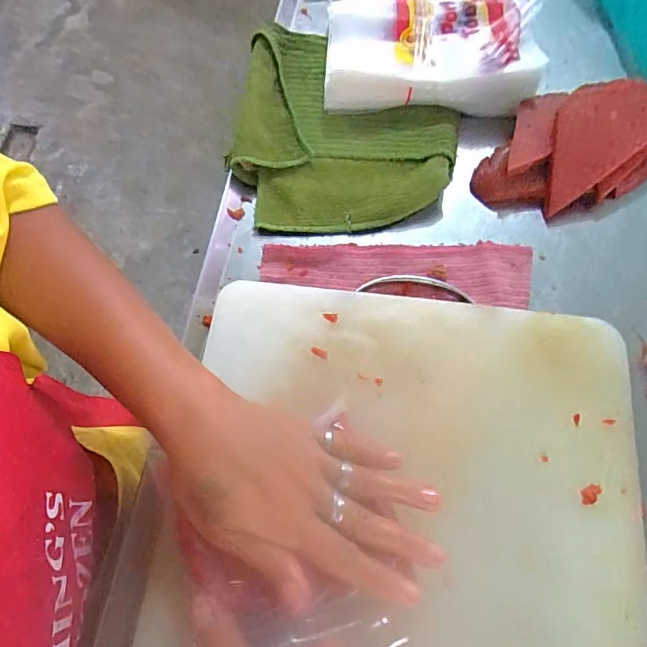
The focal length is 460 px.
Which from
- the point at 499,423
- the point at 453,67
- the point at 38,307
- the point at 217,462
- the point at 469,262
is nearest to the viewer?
the point at 217,462

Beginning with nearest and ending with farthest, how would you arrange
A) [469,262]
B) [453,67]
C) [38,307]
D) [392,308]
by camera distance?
[38,307] < [392,308] < [469,262] < [453,67]

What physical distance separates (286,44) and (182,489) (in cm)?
45.6

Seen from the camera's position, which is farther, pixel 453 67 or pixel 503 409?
pixel 453 67

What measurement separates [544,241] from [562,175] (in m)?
0.055

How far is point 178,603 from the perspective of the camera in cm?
28.1

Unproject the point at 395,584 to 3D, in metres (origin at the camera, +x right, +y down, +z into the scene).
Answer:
(0.036, 0.134, 0.232)

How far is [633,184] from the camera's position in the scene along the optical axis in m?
0.427

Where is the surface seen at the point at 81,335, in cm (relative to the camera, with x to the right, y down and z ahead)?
(-14.3, 0.7, 25.7)

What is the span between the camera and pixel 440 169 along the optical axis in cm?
42.0

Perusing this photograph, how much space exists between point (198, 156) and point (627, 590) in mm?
1487

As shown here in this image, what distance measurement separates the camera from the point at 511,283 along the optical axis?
1.258 feet

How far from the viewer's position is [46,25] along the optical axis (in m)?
1.683

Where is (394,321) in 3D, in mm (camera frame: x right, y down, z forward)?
(50, 0, 346)

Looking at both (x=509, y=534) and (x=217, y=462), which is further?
(x=509, y=534)

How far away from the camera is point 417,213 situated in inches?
16.19

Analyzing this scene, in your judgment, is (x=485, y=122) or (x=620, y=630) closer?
(x=620, y=630)

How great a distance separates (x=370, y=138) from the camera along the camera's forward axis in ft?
1.452

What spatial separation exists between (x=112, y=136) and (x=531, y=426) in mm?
1585

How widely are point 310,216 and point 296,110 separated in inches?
4.90

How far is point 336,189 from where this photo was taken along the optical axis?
1.385 ft

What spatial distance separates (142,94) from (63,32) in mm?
495

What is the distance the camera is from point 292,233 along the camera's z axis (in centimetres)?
40.8
